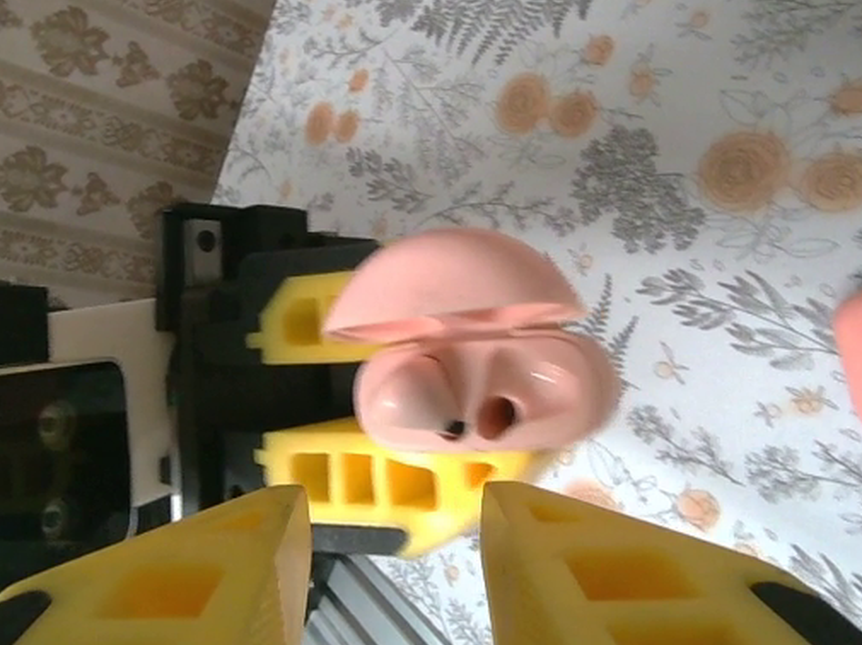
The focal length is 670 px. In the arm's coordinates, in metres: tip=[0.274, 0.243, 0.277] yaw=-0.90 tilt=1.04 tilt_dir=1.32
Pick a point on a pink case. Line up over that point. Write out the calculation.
Pink case: pixel (478, 371)
Where the gripper would land: (853, 479)
Error right in the picture ~ -0.005 m
Error up in the picture ~ 0.023 m
Picture right, in the arm's axes = (cos(yaw), sin(yaw)) = (cos(-0.90), sin(-0.90)) = (0.622, -0.783)
Picture up, in the arm's axes = (-sin(yaw), cos(yaw)) = (0.783, 0.622)
Move = error right * picture right + error up * picture up = -0.005 * (0.622, -0.783) + 0.023 * (0.783, 0.622) = (0.015, 0.018) m
New position = tip + move = (0.274, 0.243) + (0.015, 0.018) = (0.289, 0.261) m
Distance to move = sqrt(0.015**2 + 0.018**2) = 0.023 m
Already lined up (within 0.02 m)? 0.023 >= 0.02, so no
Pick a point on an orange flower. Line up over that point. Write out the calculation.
Orange flower: pixel (524, 98)
Where the gripper would land: (853, 479)
Error right in the picture ~ -0.133 m
Error up in the picture ~ 0.233 m
Picture right, in the arm's axes = (cos(yaw), sin(yaw)) = (cos(-0.90), sin(-0.90)) = (0.622, -0.783)
Picture up, in the arm's axes = (-sin(yaw), cos(yaw)) = (0.783, 0.622)
Move = error right * picture right + error up * picture up = -0.133 * (0.622, -0.783) + 0.233 * (0.783, 0.622) = (0.100, 0.249) m
New position = tip + move = (0.274, 0.243) + (0.100, 0.249) = (0.374, 0.492) m
Distance to move = sqrt(0.100**2 + 0.249**2) = 0.268 m
Already lined up (within 0.02 m)? 0.268 >= 0.02, so no
